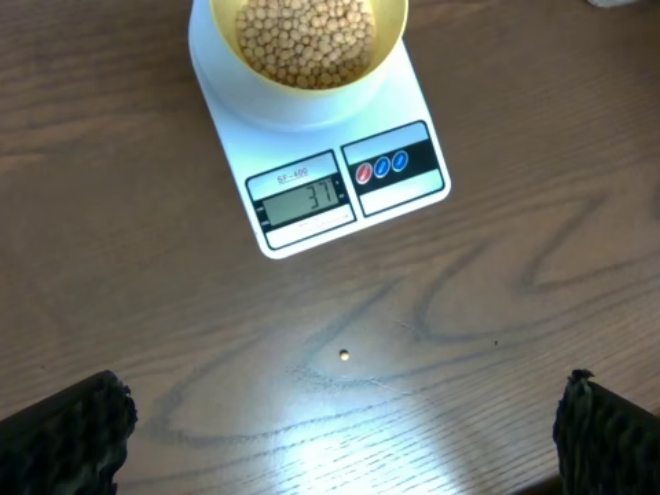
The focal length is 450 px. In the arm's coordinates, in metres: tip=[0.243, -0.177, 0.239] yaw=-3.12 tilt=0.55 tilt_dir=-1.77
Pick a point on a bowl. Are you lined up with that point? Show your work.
Bowl: pixel (395, 19)
Going straight down, the gripper lands at: (304, 316)
Gap right in the picture ≈ 0.052 m
Gap up in the picture ≈ 0.194 m
Picture right, in the arm's axes = (cos(yaw), sin(yaw)) = (cos(-3.12), sin(-3.12)) = (-1.000, -0.022)
Picture up, in the arm's axes = (-sin(yaw), cos(yaw)) = (0.022, -1.000)
Move = gap right * picture right + gap up * picture up = 0.052 * (-1.000, -0.022) + 0.194 * (0.022, -1.000) = (-0.048, -0.195) m
Target = tip + move = (0.243, -0.177) + (-0.048, -0.195) = (0.195, -0.372) m
Length of the move = sqrt((-0.048)^2 + (-0.195)^2) = 0.201 m
Lined up (within 0.02 m)? 0.201 >= 0.02, so no
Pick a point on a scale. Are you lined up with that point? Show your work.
Scale: pixel (337, 164)
Going straight down, the gripper lands at: (304, 316)
Gap right in the picture ≈ 0.021 m
Gap up in the picture ≈ 0.113 m
Picture right, in the arm's axes = (cos(yaw), sin(yaw)) = (cos(-3.12), sin(-3.12)) = (-1.000, -0.022)
Picture up, in the arm's axes = (-sin(yaw), cos(yaw)) = (0.022, -1.000)
Move = gap right * picture right + gap up * picture up = 0.021 * (-1.000, -0.022) + 0.113 * (0.022, -1.000) = (-0.019, -0.113) m
Target = tip + move = (0.243, -0.177) + (-0.019, -0.113) = (0.224, -0.290) m
Length of the move = sqrt((-0.019)^2 + (-0.113)^2) = 0.115 m
Lined up (within 0.02 m)? 0.115 >= 0.02, so no
